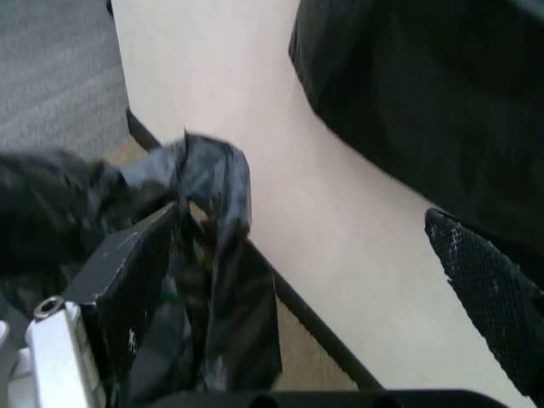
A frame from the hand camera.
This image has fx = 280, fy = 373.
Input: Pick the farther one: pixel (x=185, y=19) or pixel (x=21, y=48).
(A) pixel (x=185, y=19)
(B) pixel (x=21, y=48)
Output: (B) pixel (x=21, y=48)
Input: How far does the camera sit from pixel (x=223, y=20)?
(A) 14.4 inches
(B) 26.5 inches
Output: (A) 14.4 inches
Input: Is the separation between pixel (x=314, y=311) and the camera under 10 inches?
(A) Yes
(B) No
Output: (B) No
